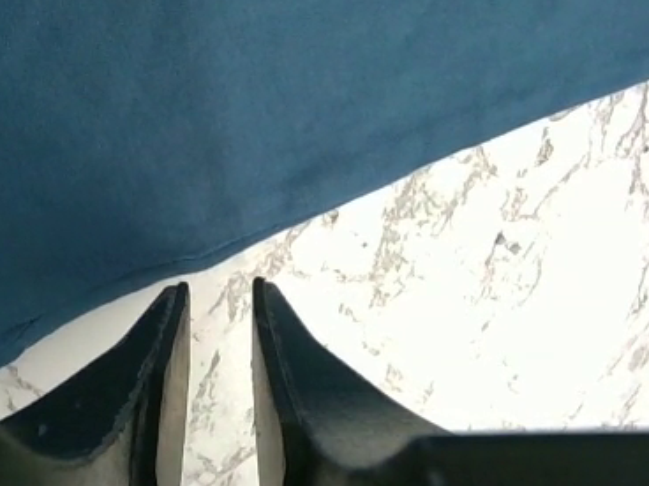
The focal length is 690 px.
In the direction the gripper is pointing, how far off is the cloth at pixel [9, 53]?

Around 0.023 metres to go.

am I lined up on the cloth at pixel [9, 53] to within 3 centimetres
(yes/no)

No.

